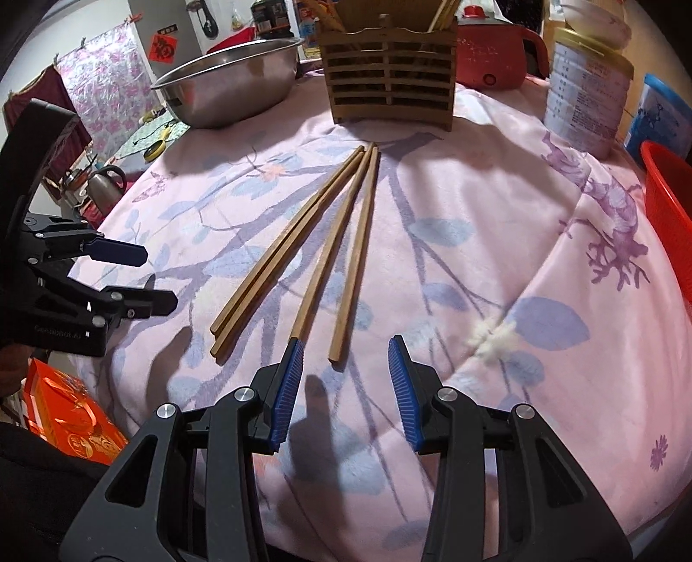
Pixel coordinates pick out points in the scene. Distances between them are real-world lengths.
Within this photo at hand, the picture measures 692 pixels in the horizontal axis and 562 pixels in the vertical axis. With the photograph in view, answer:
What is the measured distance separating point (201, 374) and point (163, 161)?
0.351 meters

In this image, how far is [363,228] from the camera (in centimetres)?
18.1

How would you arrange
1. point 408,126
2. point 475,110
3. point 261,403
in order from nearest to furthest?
point 261,403, point 408,126, point 475,110

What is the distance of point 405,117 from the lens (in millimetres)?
254

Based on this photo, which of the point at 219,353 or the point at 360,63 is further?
the point at 360,63

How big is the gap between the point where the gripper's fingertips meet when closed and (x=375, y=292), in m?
0.039

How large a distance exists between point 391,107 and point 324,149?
3.59 inches

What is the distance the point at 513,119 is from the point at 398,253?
0.305 m

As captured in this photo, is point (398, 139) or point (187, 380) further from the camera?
point (398, 139)

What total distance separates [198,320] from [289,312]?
6.5 cm

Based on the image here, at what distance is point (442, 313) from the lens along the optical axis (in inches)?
5.47

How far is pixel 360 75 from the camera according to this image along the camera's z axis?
0.740ft

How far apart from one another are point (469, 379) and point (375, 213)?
0.128m

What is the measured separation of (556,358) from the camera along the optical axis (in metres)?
0.111

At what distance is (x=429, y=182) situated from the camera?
20.2 cm

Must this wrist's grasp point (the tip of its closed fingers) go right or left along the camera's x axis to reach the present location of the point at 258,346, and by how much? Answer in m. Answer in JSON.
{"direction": "left", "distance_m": 0.051}

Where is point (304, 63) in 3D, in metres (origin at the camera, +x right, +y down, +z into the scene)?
(-0.098, -0.493, 0.465)

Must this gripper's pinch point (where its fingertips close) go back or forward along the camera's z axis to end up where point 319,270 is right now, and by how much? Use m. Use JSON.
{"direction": "forward", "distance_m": 0.034}

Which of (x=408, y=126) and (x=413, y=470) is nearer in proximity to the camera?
(x=413, y=470)

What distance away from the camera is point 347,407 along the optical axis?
0.117 m

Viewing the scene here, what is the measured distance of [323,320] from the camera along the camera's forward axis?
0.146m

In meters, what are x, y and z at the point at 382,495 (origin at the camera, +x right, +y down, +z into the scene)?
(0.015, 0.093, 0.084)

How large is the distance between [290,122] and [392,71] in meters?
0.153

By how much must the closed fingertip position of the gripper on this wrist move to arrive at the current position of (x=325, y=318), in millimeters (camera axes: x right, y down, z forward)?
(-13, -13, 17)

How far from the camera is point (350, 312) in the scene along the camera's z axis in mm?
147

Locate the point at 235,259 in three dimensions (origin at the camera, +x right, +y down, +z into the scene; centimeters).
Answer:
(-8.0, -1.3, 18.1)

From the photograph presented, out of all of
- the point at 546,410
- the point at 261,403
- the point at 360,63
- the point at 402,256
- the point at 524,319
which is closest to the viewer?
the point at 261,403
